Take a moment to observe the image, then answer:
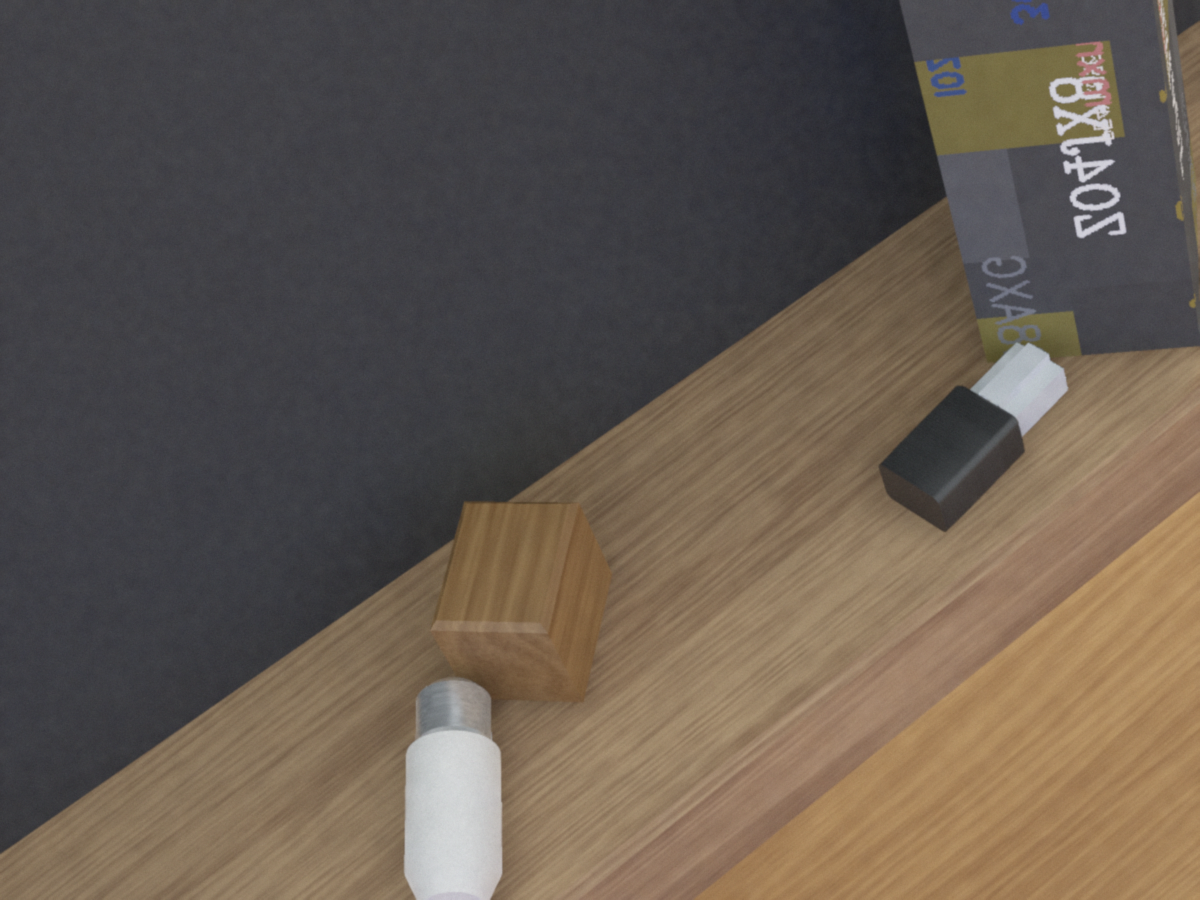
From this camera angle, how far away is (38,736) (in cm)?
49.7

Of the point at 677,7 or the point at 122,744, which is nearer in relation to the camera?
the point at 677,7

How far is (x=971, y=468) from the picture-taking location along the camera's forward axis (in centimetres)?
49.1

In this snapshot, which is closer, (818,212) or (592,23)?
(592,23)

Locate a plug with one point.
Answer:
[972, 437]

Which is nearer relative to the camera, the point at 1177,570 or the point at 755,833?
the point at 755,833

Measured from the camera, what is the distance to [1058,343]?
0.511 meters

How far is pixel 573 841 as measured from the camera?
479 millimetres

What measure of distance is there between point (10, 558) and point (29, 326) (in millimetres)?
50

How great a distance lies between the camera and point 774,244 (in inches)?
20.75

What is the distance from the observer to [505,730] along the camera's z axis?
497 mm

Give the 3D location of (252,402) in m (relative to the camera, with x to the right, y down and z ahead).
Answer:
(-0.063, -0.009, 0.475)

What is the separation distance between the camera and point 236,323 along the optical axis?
0.462 metres

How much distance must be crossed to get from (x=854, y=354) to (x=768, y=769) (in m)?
0.091

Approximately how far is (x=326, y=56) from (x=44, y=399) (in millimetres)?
76

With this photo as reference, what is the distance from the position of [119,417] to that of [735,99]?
0.130 m

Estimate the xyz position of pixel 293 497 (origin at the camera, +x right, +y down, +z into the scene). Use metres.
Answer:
(-0.058, 0.009, 0.496)

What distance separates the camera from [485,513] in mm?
495
